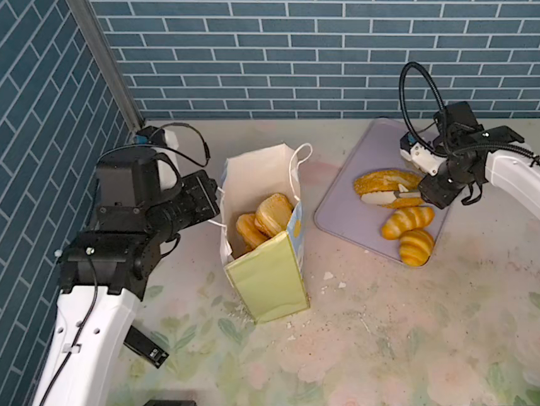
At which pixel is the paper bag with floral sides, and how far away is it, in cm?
(261, 202), 85.0 cm
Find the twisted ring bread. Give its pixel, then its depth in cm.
(249, 234), 83.4 cm
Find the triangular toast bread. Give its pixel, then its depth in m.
(272, 217), 0.823 m
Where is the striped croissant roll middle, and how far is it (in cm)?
(398, 221), 100.3 cm
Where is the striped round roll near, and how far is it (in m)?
(416, 245), 0.951 m
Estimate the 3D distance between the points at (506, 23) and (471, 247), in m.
0.515
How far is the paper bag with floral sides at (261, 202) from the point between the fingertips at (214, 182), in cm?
13.0
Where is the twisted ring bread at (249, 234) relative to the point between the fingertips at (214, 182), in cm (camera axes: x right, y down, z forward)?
3.7, 9.7, 9.4
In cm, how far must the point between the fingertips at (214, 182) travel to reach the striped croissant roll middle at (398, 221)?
43.0
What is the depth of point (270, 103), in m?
1.256
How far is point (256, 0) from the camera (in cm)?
101.7
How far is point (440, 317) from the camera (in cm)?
90.5
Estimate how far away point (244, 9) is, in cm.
103.1
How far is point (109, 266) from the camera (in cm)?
47.1
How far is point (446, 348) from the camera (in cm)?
86.6
